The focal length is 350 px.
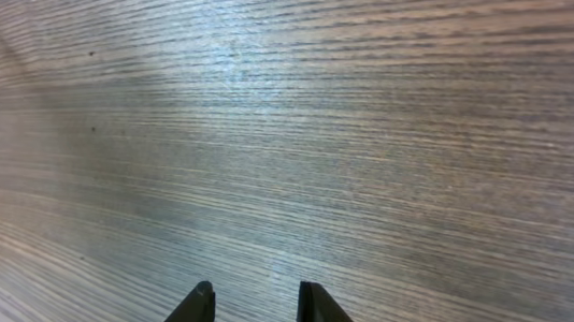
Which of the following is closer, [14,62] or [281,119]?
[281,119]

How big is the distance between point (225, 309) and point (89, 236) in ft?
0.385

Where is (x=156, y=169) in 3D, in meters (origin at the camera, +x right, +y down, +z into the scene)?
(-0.071, 0.004, 0.184)

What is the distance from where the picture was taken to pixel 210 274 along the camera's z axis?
7.30 inches

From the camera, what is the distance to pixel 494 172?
0.114 m

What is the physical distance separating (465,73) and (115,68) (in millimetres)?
163

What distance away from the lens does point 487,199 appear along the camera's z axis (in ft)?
0.383

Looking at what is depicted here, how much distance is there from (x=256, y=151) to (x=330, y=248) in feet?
0.170

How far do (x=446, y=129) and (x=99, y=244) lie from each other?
224 millimetres

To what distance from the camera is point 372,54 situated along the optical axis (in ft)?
0.399

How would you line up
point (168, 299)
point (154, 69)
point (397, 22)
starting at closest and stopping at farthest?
point (397, 22) → point (154, 69) → point (168, 299)

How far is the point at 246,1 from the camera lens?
137mm

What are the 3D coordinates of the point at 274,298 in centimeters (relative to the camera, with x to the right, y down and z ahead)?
(-0.6, 6.8, 16.9)

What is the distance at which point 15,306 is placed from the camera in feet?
1.091

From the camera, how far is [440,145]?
0.119 meters

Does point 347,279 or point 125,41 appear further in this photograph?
point 125,41

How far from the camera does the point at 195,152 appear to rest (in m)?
0.169

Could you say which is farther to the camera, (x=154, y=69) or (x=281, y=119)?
(x=154, y=69)

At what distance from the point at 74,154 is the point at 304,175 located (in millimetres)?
163

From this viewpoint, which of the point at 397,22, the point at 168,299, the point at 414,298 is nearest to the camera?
the point at 397,22

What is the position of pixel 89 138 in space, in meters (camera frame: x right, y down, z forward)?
(-0.121, -0.014, 0.205)

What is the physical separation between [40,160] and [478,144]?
0.884 ft

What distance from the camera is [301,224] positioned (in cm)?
15.1
